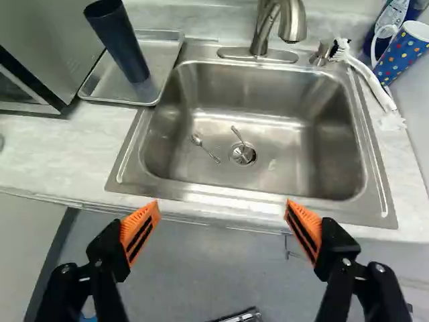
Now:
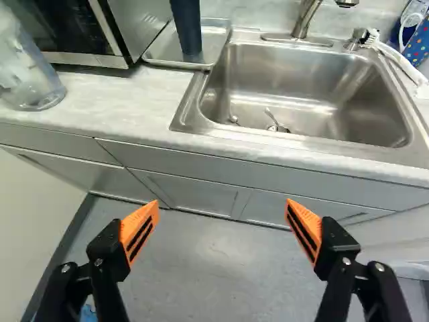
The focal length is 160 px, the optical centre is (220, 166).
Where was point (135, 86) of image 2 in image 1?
[72, 131]
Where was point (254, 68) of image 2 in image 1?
[214, 86]
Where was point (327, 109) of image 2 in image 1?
[295, 125]
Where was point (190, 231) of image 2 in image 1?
[172, 238]
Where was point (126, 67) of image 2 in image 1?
[58, 113]
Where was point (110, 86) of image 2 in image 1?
[46, 132]
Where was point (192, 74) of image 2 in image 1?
[135, 111]
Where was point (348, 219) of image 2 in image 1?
hidden
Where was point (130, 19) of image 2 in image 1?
[51, 60]
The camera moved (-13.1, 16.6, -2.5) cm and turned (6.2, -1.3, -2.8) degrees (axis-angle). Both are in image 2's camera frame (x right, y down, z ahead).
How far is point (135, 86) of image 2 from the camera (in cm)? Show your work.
Same point in image 1: (72, 131)
Lens distortion: small
With the camera's turn undone = (72, 131) rotated by (-6.2, 1.3, 2.8) degrees = (83, 143)
Parallax in y = 143 − 86 = 57 px
Pixels from centre = 143 − 166 = -23 px
Depth = (focal length × move down − pixels from centre × move ahead) ÷ parallax = (160 × 16.6 − (-23) × (-2.5)) ÷ 57 = (2656 − 57.5) ÷ 57 = 2598.5 ÷ 57 = 45.6 cm
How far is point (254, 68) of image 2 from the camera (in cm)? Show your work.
Same point in image 1: (214, 86)
Lens distortion: small
With the camera's turn undone = (214, 86) rotated by (-6.2, 1.3, 2.8) degrees = (221, 107)
Parallax in y = 107 − 68 = 39 px
Pixels from centre = 107 − 166 = -59 px
Depth = (focal length × move down − pixels from centre × move ahead) ÷ parallax = (160 × 16.6 − (-59) × (-2.5)) ÷ 39 = (2656 − 147.5) ÷ 39 = 2508.5 ÷ 39 = 64.3 cm
